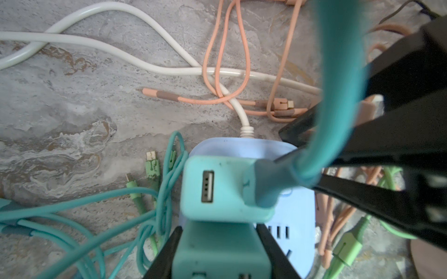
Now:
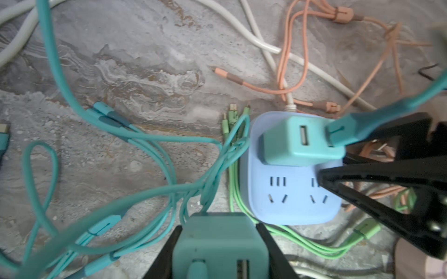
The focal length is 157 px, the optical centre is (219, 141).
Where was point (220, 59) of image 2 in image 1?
[129, 94]
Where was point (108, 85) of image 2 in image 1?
[1, 173]
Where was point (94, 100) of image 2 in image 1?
out of view
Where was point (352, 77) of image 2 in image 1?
[300, 58]
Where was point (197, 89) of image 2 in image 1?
[110, 140]
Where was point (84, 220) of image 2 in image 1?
out of view
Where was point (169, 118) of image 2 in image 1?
[83, 186]
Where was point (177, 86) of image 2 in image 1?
[85, 145]
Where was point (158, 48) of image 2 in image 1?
[52, 109]
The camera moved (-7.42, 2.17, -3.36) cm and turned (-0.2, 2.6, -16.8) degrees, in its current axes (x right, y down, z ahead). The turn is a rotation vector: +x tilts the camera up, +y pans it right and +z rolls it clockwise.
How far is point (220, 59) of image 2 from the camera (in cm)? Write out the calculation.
In image 1: (129, 94)
Lens distortion: small
Without the rotation = (129, 94) rotated by (0.2, -2.6, 16.8) degrees = (137, 66)
Shift in x = 137 - 220 = -83 px
Pixels from centre = 137 - 219 = -82 px
Depth = (focal length * move right - pixels from centre * move ahead) / shift = (157 * (-7.42) - (-82) * (-3.36)) / (-83) = (-1164.94 - 275.52) / (-83) = -1440.46 / (-83) = 17.4 cm
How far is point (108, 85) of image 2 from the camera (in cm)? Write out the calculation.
In image 1: (1, 173)
Lens distortion: small
Without the rotation = (1, 173) rotated by (0.2, -2.6, 16.8) degrees = (-21, 105)
Shift in x = -21 - 108 = -129 px
Pixels from centre = -21 - 219 = -240 px
Depth = (focal length * move right - pixels from centre * move ahead) / shift = (157 * (-7.42) - (-240) * (-3.36)) / (-129) = (-1164.94 - 806.4) / (-129) = -1971.34 / (-129) = 15.3 cm
